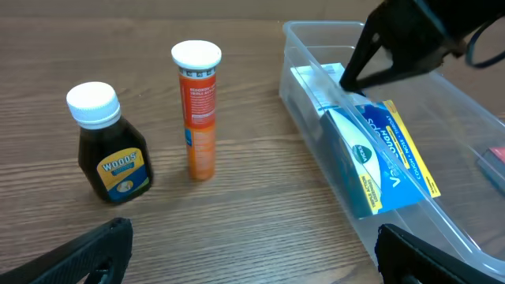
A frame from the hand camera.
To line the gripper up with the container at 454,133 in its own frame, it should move 21.1 centimeters to the right and 3.6 centimeters down.
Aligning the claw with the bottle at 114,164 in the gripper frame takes 10.9 centimeters to the left and 3.1 centimeters down.
